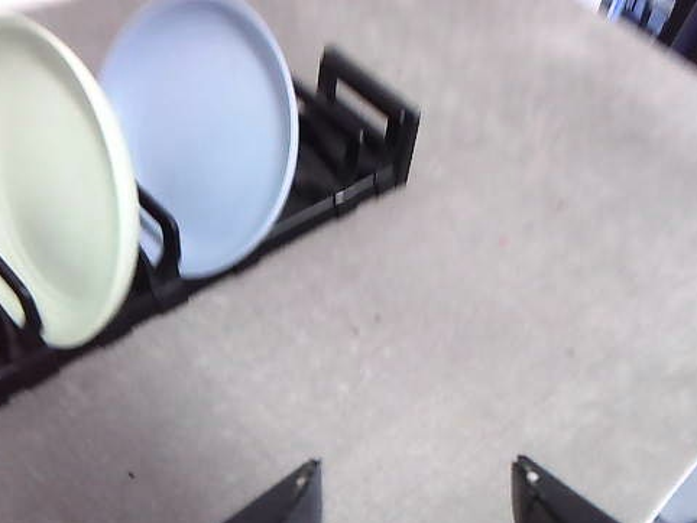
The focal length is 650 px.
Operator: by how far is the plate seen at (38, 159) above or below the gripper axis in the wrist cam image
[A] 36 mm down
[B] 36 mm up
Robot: [B] 36 mm up
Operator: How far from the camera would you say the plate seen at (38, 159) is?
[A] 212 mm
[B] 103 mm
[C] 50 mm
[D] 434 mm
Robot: [D] 434 mm
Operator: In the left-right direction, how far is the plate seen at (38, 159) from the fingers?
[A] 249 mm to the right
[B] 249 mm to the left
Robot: [B] 249 mm to the left
